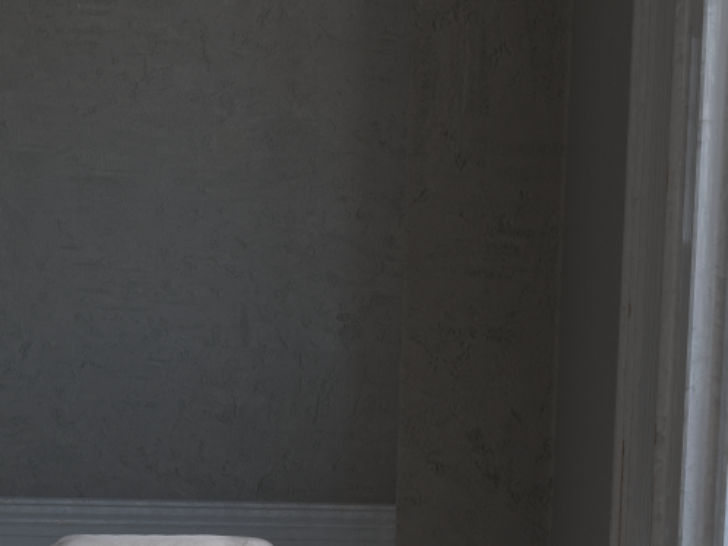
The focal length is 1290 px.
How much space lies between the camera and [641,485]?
33.0 inches

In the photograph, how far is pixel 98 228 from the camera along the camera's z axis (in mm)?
4716

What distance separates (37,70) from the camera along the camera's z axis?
4712 millimetres

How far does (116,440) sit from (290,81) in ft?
4.61

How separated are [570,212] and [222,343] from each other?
3.26 meters

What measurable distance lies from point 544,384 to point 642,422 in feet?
2.57

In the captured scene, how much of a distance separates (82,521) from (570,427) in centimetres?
353

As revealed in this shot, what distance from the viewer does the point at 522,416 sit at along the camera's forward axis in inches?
64.0

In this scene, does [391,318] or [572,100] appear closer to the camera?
[572,100]

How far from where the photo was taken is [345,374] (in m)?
4.69

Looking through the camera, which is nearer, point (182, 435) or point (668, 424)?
point (668, 424)

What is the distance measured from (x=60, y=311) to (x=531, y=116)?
3.36 meters

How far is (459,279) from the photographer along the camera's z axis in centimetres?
163

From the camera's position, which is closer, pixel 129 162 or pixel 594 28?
pixel 594 28

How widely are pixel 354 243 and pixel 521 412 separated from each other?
3.07 metres

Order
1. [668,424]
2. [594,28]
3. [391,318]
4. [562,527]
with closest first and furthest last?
[668,424] < [594,28] < [562,527] < [391,318]

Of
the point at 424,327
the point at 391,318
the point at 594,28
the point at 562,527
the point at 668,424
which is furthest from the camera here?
the point at 391,318

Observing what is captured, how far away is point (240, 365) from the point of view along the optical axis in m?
4.70

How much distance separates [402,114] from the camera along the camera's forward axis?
4663 millimetres

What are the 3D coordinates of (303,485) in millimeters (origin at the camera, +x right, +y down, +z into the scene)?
(-216, 765, 4703)

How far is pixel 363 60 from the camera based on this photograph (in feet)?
15.3

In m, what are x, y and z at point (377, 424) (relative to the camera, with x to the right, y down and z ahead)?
(0.05, 0.54, 4.69)

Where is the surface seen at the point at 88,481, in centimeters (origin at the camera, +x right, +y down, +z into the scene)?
(-96, 74, 473)
